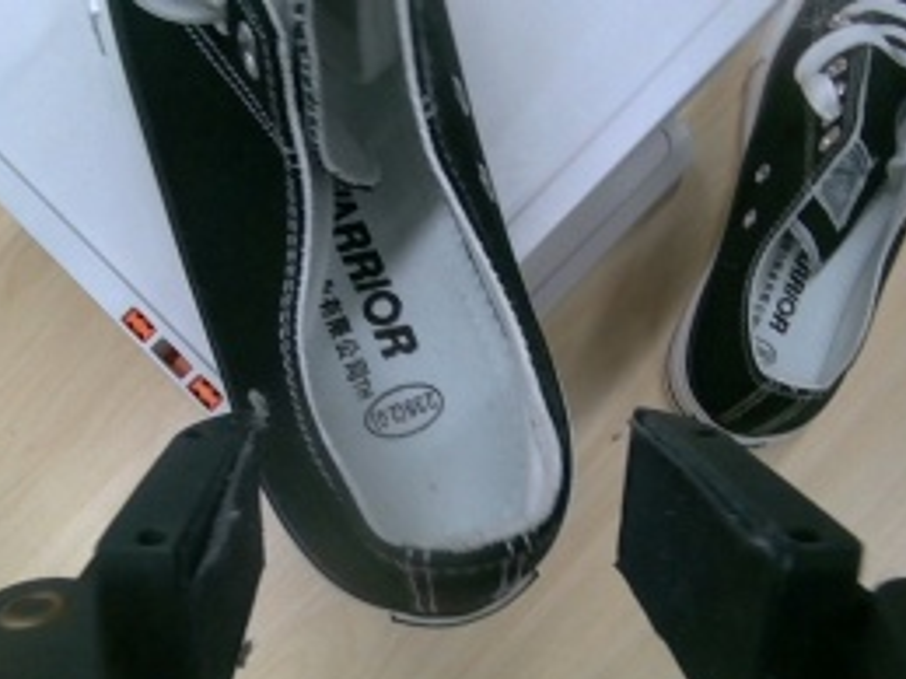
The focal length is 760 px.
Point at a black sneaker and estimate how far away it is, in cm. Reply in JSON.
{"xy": [302, 103], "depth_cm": 14.7}
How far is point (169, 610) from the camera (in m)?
0.07
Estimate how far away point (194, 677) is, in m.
0.07
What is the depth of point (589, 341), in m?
0.36
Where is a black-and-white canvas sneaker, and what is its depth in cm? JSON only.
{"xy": [858, 96], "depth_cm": 28.2}
